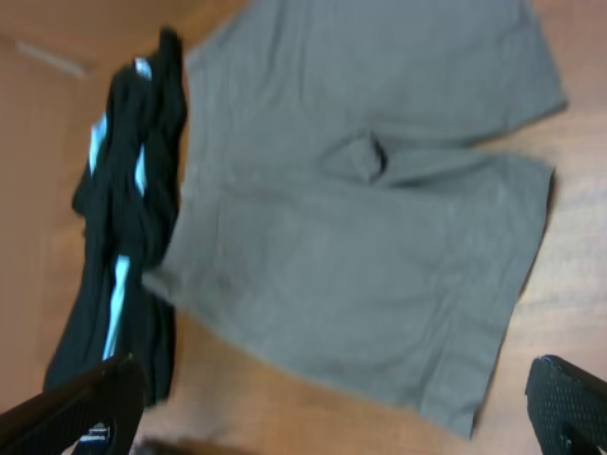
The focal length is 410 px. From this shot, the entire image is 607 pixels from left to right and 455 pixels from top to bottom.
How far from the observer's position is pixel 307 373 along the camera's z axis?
0.475m

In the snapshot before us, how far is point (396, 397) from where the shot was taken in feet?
1.353

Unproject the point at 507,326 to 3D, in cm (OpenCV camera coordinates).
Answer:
(18.7, 9.1, 36.1)

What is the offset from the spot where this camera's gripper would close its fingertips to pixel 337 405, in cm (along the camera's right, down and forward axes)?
(3.1, 16.3, 35.9)

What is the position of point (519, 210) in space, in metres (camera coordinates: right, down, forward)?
(0.203, -0.016, 0.371)

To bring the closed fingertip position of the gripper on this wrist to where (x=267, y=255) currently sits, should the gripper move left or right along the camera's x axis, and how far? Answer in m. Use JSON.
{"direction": "left", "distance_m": 0.053}

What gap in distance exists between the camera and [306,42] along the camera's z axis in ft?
1.902

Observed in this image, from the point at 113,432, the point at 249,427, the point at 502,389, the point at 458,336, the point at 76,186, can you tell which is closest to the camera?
the point at 113,432

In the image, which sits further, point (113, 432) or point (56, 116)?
point (56, 116)

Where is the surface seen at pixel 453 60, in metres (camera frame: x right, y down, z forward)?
(0.166, -0.185, 0.438)

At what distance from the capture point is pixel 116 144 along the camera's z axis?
77.5cm

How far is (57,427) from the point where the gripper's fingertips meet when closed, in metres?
0.053

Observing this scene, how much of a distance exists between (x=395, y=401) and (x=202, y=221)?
388 mm

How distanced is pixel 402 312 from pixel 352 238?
0.105 meters

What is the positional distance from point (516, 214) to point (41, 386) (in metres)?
0.951

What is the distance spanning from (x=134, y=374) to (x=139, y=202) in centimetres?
64.1

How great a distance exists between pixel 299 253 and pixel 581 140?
0.325 m

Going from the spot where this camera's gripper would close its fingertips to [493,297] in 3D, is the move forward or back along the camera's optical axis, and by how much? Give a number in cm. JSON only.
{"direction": "forward", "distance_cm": 27.6}

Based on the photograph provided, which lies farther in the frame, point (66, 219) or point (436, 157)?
point (66, 219)

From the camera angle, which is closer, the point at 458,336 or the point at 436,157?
the point at 458,336

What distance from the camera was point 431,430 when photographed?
387 millimetres

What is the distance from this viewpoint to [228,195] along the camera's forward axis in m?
0.621

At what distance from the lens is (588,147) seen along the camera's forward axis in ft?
1.131

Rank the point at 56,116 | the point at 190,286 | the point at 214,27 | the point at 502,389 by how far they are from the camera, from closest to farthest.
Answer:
the point at 502,389, the point at 190,286, the point at 214,27, the point at 56,116

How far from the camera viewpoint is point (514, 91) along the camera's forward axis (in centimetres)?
39.2

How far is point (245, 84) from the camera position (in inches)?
25.31

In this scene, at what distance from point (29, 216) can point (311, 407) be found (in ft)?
2.624
